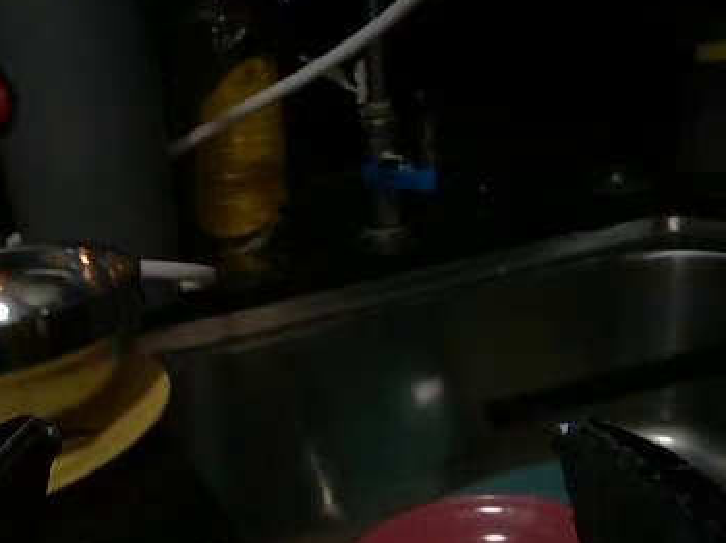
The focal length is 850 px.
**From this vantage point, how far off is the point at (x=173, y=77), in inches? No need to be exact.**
25 inches

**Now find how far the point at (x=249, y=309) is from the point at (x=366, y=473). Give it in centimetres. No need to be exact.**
16 centimetres

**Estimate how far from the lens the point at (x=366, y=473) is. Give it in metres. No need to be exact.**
0.65 metres

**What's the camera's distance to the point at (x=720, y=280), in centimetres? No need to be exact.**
70 centimetres

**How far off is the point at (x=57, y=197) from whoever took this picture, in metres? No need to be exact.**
0.53 metres

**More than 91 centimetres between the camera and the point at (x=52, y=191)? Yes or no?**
no

